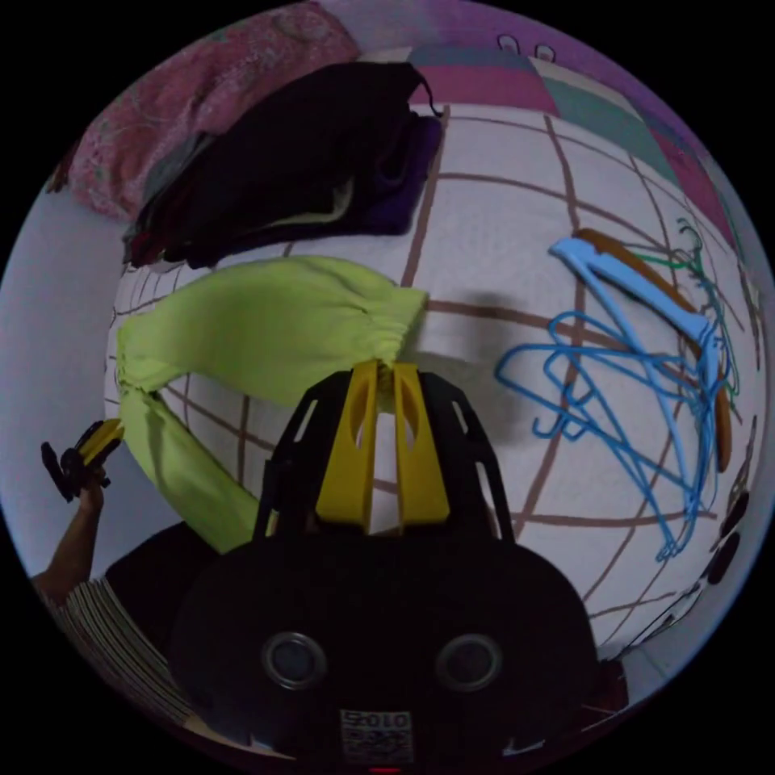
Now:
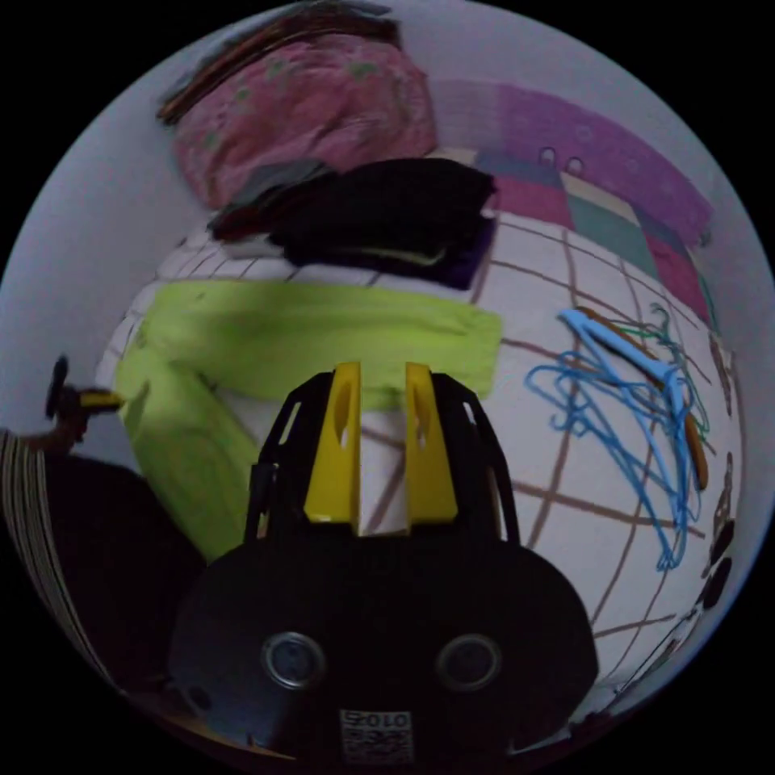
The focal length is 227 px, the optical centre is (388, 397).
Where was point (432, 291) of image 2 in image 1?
[358, 248]
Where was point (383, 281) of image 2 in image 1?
[297, 250]
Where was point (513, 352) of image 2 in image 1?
[479, 325]
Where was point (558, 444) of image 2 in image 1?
[541, 454]
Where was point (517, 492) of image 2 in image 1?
hidden
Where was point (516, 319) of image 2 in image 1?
[483, 267]
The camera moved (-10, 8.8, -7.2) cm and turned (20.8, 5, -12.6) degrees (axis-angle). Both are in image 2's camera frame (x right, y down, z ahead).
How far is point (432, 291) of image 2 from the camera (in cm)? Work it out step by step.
Same point in image 1: (358, 248)
Lens distortion: too large to triangulate
Depth by eye ≈ 34.7 cm
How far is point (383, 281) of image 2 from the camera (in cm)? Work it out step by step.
Same point in image 1: (297, 250)
Lens distortion: too large to triangulate
Depth by eye ≈ 37.1 cm
